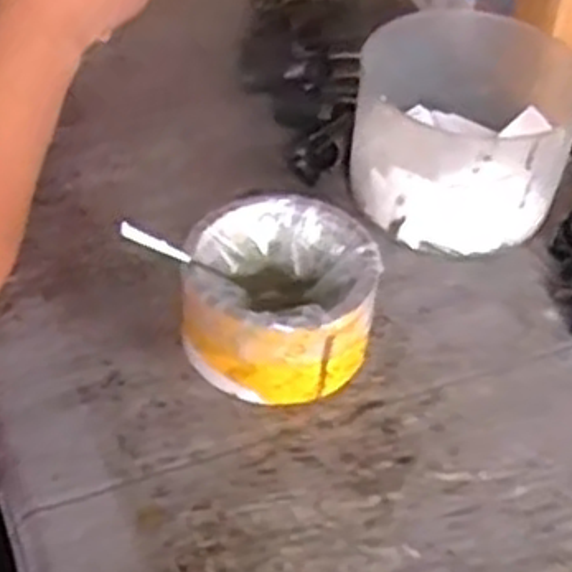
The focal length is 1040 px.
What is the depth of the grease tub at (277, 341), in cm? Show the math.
Opposite edges: (282, 195), (282, 406)
Actual size ≈ 9.5 cm
Size in the image = 406 - 195 = 211 px
Distance from the camera = focal length × actual size / size in the image = 1040 × 9.5 / 211 = 46.8 cm
